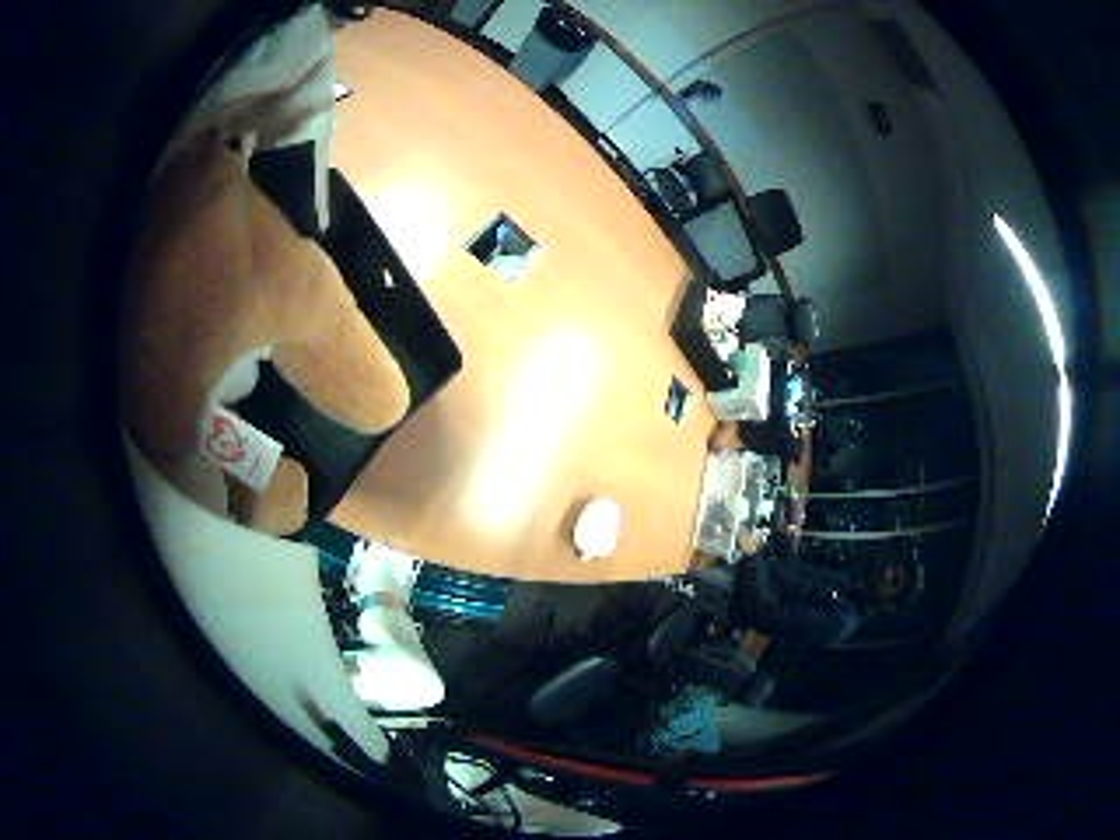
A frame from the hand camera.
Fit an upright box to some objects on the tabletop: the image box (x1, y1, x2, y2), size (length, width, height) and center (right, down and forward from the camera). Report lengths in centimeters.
white round object: [574, 497, 623, 560], [13.7, 10.3, 10.1], [7.2, 26.3, 64.5] cm

